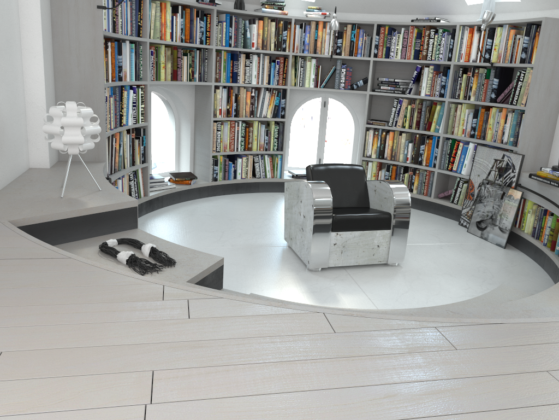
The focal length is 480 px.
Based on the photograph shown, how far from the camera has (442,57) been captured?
517 centimetres

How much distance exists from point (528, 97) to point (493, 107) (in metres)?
0.46

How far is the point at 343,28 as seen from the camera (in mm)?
5807

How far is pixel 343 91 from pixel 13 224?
414cm

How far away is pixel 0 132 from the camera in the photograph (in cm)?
281

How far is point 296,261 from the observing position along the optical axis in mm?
3870

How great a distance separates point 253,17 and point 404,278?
3.54m

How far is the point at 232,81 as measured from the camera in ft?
18.0

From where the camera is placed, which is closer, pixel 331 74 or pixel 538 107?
pixel 538 107

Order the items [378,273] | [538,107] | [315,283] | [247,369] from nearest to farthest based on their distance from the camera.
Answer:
[247,369]
[315,283]
[378,273]
[538,107]

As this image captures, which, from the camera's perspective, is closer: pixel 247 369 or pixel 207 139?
pixel 247 369

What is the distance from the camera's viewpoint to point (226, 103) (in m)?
5.45

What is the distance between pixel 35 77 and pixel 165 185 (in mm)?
2000

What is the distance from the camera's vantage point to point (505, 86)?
482 cm

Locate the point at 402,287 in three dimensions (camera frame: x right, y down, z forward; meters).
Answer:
(0.89, 0.67, 3.51)

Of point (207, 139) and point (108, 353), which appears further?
point (207, 139)

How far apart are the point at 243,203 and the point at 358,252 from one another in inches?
76.9

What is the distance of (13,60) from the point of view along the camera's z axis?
9.94 ft

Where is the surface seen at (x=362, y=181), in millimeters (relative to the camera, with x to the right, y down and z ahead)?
(711, -117, 4161)

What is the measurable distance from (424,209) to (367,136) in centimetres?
107

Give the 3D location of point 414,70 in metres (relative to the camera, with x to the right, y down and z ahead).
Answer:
(1.57, -1.46, 5.66)

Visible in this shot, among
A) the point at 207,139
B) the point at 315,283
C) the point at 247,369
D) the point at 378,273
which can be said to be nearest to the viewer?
the point at 247,369

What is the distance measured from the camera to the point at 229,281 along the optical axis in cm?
343
